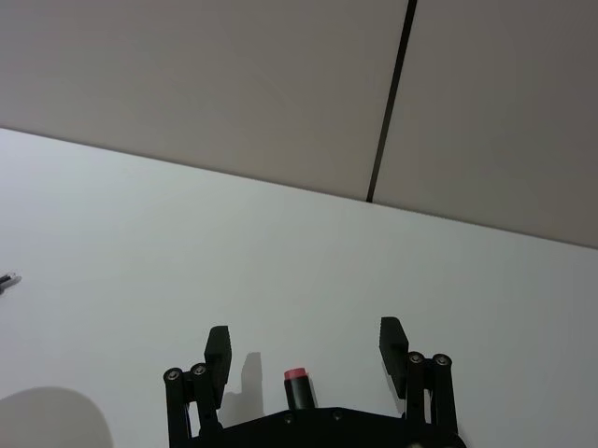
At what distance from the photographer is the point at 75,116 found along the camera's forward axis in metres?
0.322

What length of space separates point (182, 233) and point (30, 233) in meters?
0.129

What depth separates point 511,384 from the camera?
24.2cm

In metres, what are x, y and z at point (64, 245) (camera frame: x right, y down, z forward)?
(-0.190, 0.018, 0.299)

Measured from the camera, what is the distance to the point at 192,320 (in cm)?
26.8

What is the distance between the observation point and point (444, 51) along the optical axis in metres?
0.192

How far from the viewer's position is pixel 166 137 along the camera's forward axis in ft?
1.023

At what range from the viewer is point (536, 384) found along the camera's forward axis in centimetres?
24.1

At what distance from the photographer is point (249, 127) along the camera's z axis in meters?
0.276

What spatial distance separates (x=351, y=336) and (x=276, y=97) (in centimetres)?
17.4

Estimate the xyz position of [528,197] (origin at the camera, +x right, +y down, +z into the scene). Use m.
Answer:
(0.161, -0.019, 0.253)

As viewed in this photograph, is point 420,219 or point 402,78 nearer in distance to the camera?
point 402,78

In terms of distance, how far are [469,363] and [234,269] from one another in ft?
0.594

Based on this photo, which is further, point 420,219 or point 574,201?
point 420,219

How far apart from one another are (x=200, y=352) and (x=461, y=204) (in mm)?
220

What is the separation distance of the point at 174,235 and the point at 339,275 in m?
0.138

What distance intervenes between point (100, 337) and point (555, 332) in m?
0.324

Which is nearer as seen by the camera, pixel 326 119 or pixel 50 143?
pixel 326 119

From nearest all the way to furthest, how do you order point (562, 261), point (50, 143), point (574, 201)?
point (574, 201) < point (562, 261) < point (50, 143)

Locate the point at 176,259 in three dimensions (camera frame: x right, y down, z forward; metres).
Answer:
(-0.095, 0.028, 0.292)

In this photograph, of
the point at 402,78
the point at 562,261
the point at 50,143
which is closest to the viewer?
the point at 402,78

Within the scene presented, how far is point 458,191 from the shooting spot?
0.269 meters

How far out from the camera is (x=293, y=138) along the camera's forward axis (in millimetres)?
272
